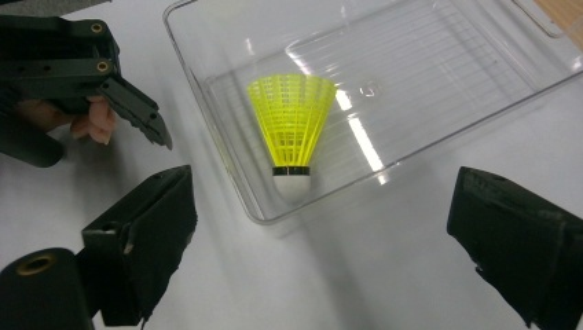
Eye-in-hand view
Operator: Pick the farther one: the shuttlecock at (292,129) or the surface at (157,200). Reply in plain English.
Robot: The shuttlecock at (292,129) is further.
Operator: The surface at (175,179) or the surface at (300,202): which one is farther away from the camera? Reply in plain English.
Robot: The surface at (300,202) is farther.
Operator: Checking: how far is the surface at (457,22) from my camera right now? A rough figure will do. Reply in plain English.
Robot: It's about 27 cm away.
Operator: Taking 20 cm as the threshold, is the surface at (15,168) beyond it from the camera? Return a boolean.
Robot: true
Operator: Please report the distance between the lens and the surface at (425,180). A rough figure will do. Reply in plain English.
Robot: About 22 cm from the camera.
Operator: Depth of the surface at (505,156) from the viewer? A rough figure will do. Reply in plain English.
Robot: Roughly 23 cm.
